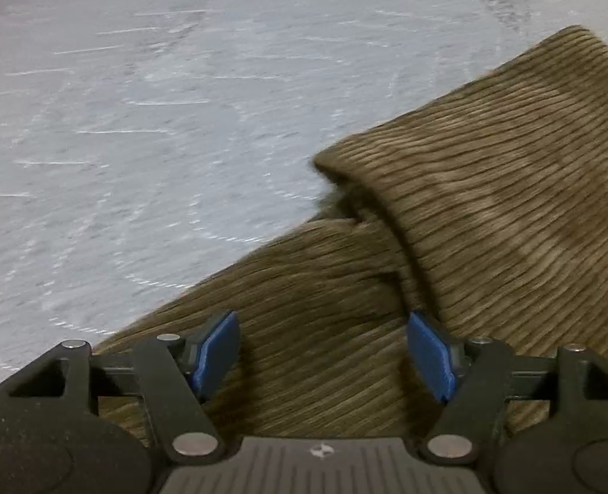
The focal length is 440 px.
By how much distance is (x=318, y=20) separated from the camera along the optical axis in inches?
16.14

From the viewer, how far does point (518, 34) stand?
427 millimetres

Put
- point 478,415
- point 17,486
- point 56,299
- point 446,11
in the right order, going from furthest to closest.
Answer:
1. point 446,11
2. point 56,299
3. point 478,415
4. point 17,486

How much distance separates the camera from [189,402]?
0.075m

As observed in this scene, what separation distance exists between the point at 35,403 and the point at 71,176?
266 millimetres

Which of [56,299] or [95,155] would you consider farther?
[95,155]

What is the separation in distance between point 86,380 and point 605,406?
0.101 metres

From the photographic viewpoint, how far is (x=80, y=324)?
9.14 inches

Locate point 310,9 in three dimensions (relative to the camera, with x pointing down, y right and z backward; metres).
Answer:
(-0.258, 0.005, -0.423)

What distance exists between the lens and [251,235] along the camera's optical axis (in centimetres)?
26.9

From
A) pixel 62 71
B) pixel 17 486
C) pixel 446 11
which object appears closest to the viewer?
pixel 17 486

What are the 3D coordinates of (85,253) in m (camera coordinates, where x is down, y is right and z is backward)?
(0.006, -0.141, -0.256)

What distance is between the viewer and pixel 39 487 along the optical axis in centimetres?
4.8

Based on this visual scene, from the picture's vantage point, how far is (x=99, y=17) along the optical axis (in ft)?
1.363

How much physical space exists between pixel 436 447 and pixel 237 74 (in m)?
0.353

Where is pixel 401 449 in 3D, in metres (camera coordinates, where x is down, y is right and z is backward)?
(0.033, 0.015, -0.063)

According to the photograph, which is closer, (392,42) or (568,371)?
(568,371)

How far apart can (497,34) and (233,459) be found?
0.507 meters

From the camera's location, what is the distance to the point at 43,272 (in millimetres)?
246

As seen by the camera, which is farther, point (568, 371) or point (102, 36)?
point (102, 36)

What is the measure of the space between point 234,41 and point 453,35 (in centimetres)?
23.1

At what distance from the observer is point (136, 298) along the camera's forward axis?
9.60 inches
